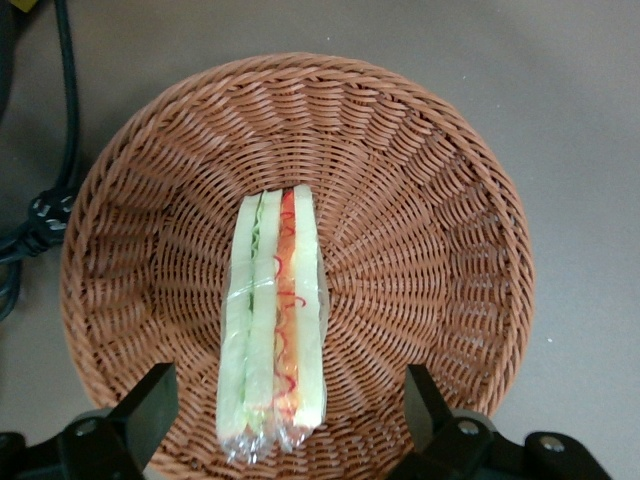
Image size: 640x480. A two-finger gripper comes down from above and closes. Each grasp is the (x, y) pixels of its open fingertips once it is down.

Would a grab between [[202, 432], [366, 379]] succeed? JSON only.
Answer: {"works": true}

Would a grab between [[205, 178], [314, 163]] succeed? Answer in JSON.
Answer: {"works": false, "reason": "misses"}

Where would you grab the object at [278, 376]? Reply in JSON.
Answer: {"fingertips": [[202, 354], [343, 331]]}

